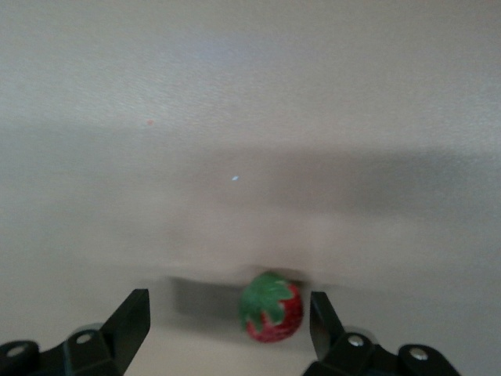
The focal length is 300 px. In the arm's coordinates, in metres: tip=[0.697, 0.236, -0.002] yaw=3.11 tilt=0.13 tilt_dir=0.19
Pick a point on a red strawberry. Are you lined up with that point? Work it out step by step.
Red strawberry: pixel (270, 311)
Where the gripper would land: (232, 299)
Gap right in the picture ~ 0.022 m
Gap up in the picture ~ 0.007 m (measured in the arm's xy plane; from this camera angle, the point appears below the landing spot)
Picture right, in the arm's axes = (cos(yaw), sin(yaw)) = (cos(3.11), sin(3.11)) = (-1.000, 0.032)
Picture up, in the arm's axes = (-sin(yaw), cos(yaw)) = (-0.032, -1.000)
Move = gap right * picture right + gap up * picture up = 0.022 * (-1.000, 0.032) + 0.007 * (-0.032, -1.000) = (-0.022, -0.006) m
Target = tip + move = (0.697, 0.236) + (-0.022, -0.006) = (0.675, 0.230) m
Length of the move = sqrt((-0.022)**2 + (-0.006)**2) = 0.023 m
Lined up (within 0.02 m)? 0.023 >= 0.02, so no
